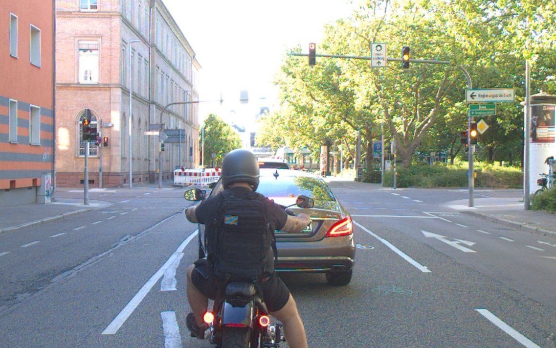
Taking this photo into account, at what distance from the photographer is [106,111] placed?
158 feet

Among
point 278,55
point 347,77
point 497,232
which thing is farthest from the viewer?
point 278,55

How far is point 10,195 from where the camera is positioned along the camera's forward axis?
26.5 meters

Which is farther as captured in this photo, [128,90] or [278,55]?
[278,55]

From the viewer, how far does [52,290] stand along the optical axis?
989 cm

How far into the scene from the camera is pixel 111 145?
48.1 metres

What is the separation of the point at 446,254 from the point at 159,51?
5173cm

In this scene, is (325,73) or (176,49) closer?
(325,73)

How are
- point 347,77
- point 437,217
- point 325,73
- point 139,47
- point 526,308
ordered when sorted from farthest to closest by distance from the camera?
1. point 325,73
2. point 347,77
3. point 139,47
4. point 437,217
5. point 526,308

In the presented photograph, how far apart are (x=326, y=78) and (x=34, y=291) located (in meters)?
61.2

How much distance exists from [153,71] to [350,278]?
5228cm

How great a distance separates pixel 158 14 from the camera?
62.9 m

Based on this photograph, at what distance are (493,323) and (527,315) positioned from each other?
68cm

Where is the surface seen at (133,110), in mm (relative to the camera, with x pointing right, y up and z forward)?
(-9754, 4107, 53352)

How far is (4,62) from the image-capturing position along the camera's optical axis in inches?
996

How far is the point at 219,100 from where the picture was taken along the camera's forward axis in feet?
170

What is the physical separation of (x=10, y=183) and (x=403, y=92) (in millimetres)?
33664

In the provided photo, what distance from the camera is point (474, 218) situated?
24416 millimetres

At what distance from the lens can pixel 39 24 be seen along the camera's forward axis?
1151 inches

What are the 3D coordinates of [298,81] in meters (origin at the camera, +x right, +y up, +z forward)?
(2.00, 8.57, 76.27)

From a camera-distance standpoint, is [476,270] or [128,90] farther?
[128,90]

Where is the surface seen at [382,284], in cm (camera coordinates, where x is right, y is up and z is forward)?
(133, -134, 1008)

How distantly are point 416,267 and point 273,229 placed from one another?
741 cm
